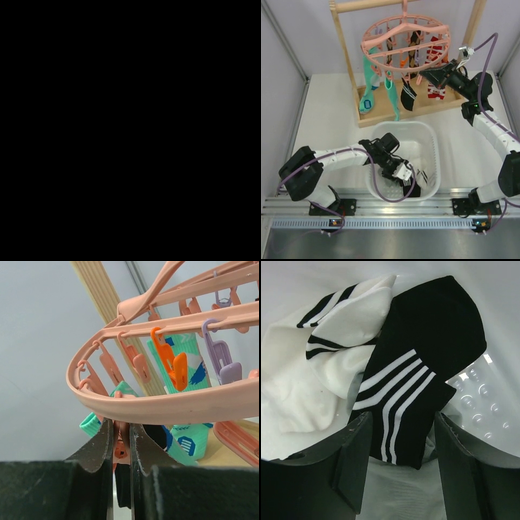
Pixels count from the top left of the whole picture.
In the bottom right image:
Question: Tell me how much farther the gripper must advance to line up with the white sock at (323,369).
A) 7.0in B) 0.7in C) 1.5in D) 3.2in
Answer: C

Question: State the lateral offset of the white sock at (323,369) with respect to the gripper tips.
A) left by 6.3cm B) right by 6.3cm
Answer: A

